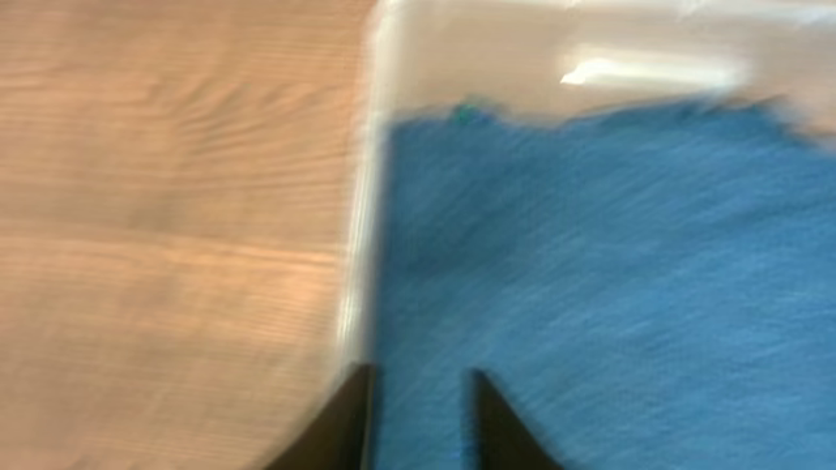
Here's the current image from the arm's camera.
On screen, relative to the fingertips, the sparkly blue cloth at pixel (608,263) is higher.
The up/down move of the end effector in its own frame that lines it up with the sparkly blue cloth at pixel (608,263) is 59 millimeters down.
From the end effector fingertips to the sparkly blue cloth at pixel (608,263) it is 206 millimeters.
